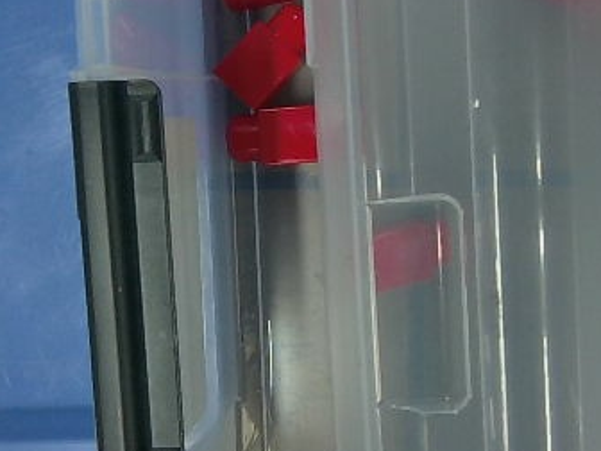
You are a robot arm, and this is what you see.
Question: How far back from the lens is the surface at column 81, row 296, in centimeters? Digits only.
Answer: 49.8

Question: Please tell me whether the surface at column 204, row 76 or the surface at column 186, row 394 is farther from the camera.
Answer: surface at column 204, row 76

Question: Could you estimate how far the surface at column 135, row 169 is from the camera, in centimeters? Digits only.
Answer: 31.5

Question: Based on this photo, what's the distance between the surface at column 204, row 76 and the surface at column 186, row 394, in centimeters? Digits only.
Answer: 17.4

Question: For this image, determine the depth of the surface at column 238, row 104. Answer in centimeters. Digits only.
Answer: 45.8

